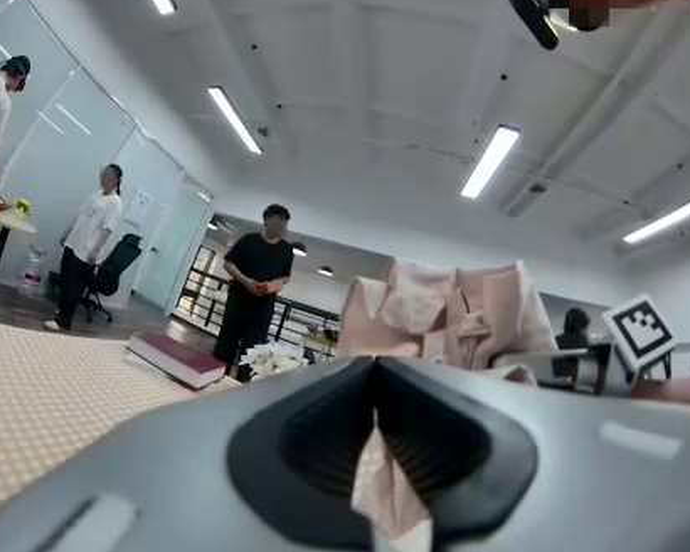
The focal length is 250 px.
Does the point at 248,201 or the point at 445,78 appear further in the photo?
the point at 248,201

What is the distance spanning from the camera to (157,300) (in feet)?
12.571

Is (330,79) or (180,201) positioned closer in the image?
(330,79)

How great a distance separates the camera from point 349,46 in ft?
6.839

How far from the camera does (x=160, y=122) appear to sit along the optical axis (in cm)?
273.4

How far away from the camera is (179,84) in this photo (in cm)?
268.5

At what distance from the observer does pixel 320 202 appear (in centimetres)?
426.1

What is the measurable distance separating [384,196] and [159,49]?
13.301 ft

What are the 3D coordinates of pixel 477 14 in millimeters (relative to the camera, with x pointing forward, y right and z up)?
(1317, 1143, 2259)

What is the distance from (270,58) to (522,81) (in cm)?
305.8

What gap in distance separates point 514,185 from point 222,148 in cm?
507.3

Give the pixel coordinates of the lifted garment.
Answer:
(446, 313)

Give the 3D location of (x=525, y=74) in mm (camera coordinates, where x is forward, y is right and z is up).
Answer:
(1642, 1790, 1931)

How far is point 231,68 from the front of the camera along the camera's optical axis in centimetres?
253.5

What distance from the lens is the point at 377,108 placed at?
9.593ft

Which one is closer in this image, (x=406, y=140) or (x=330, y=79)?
(x=330, y=79)

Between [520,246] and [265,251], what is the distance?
395.4cm

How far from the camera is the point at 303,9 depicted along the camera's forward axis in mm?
1745
